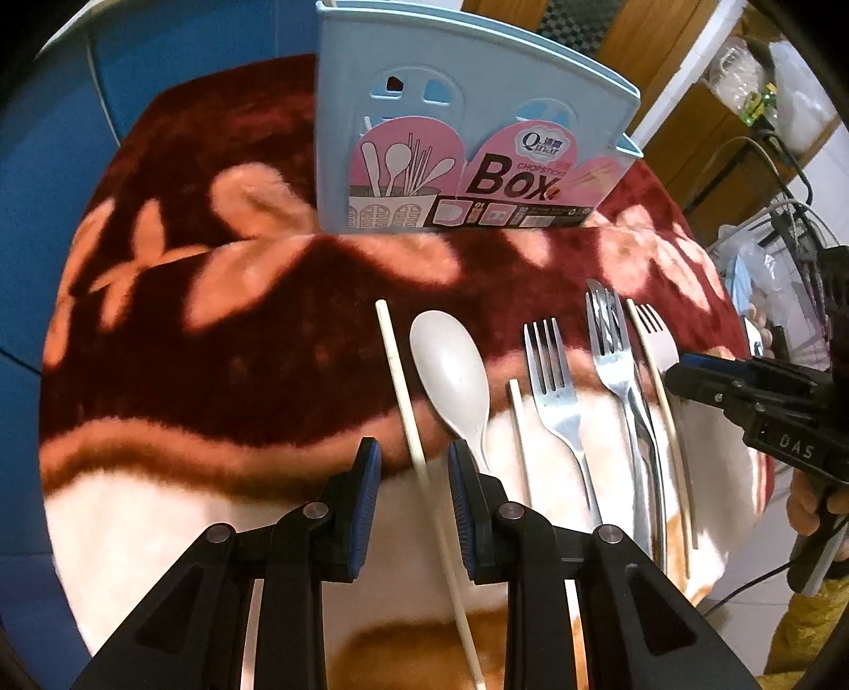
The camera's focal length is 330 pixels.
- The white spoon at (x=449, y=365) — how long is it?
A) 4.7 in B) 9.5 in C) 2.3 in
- C
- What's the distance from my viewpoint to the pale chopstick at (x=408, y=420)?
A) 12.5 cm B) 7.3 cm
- A
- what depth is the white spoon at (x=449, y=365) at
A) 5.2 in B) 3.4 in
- A
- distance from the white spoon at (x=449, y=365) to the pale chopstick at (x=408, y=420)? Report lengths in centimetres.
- 2.8 cm
